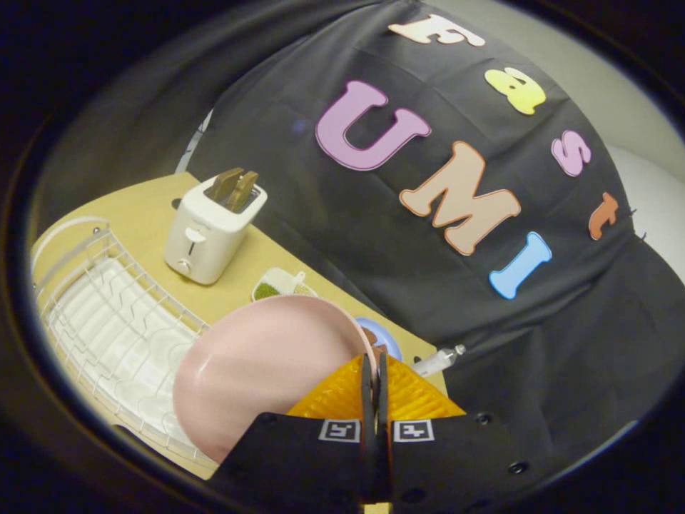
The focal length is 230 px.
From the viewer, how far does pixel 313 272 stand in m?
0.691

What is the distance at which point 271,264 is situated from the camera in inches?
23.62

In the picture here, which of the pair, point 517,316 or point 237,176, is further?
point 517,316

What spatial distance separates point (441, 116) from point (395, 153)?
0.204m

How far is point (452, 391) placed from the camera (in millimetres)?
901

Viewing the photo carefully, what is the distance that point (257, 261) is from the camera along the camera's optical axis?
575 mm

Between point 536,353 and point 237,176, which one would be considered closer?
point 237,176

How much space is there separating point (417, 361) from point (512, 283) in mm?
497

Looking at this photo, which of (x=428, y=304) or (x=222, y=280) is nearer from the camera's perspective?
(x=222, y=280)

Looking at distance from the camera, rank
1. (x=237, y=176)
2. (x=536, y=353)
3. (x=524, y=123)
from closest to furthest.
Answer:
(x=237, y=176), (x=524, y=123), (x=536, y=353)

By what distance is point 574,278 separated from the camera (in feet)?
2.045

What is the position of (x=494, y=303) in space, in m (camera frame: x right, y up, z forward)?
(0.590, -0.208, 0.757)

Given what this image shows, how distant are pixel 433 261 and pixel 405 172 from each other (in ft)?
1.131

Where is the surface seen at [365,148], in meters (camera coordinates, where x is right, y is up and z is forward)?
(0.056, 0.364, 0.616)

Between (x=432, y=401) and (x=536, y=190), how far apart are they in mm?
849

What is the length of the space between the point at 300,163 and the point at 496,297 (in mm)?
889

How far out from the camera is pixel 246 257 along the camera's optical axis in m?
0.561

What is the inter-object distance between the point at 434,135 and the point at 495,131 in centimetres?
21.0

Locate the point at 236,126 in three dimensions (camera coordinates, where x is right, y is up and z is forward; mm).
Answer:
(-383, 506, 618)

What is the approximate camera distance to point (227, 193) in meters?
0.393

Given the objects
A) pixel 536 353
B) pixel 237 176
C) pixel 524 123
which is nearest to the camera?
pixel 237 176

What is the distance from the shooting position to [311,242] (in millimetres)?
778

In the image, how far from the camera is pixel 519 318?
0.755 meters
